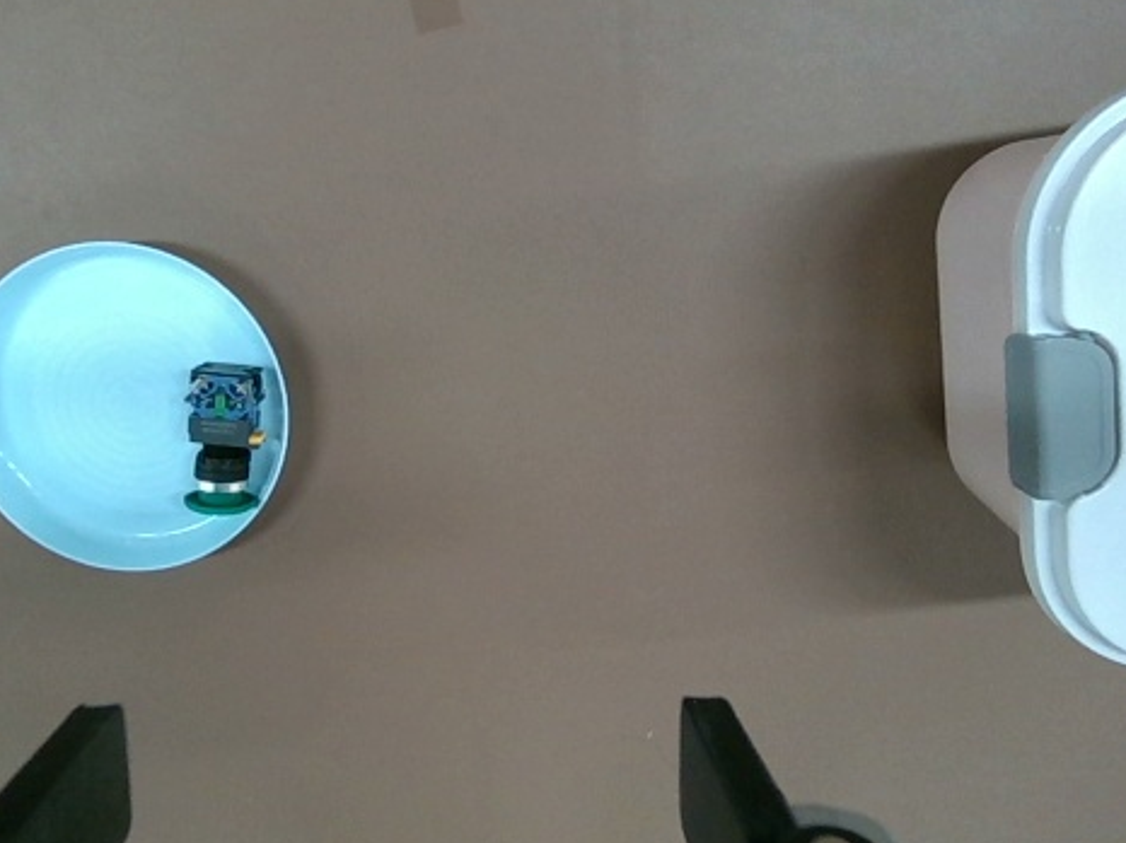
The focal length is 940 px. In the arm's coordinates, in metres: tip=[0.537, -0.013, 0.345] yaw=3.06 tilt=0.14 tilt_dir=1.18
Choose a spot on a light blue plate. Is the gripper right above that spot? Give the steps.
Light blue plate: pixel (83, 344)
Spot straight below the gripper: (477, 336)
Error right in the picture ≈ -0.219 m
Error up in the picture ≈ -0.001 m
Picture right, in the arm's axes = (cos(yaw), sin(yaw)) = (cos(3.06), sin(3.06)) = (-0.997, 0.082)
Picture up, in the arm's axes = (-sin(yaw), cos(yaw)) = (-0.082, -0.997)
Move = error right * picture right + error up * picture up = -0.219 * (-0.997, 0.082) + (-0.001) * (-0.082, -0.997) = (0.218, -0.017) m
Target = tip + move = (0.537, -0.013) + (0.218, -0.017) = (0.755, -0.030) m
Distance to move = sqrt(0.218^2 + (-0.017)^2) = 0.219 m
Lined up (within 0.02 m)? 0.219 >= 0.02, so no
